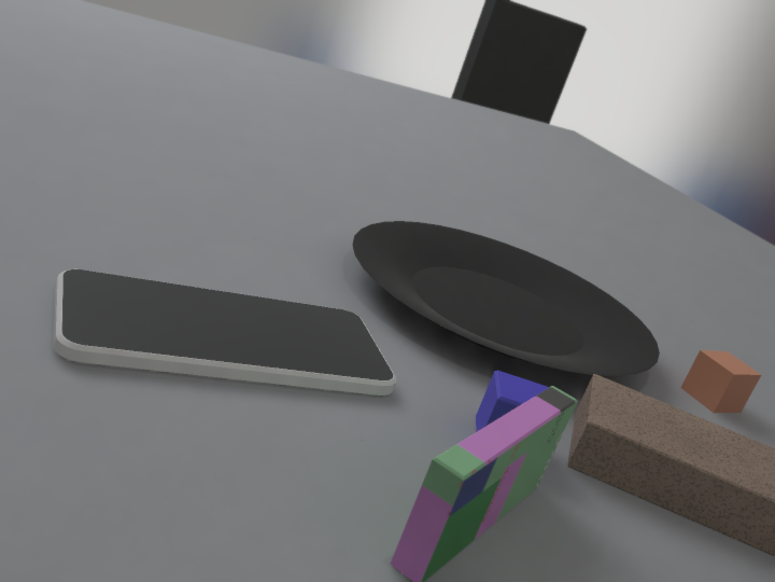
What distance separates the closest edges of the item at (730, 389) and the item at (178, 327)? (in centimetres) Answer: 20.6
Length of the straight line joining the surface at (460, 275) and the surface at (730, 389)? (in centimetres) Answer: 17.6
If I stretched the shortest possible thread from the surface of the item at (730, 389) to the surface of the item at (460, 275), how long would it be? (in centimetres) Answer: 2.1
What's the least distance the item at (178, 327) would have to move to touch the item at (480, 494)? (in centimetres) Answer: 6.5
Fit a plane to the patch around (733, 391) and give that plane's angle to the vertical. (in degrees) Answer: 0
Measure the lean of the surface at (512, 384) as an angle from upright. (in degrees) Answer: 90
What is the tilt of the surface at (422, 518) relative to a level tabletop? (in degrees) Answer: 90
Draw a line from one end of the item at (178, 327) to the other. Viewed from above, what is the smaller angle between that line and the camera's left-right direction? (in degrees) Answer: 19
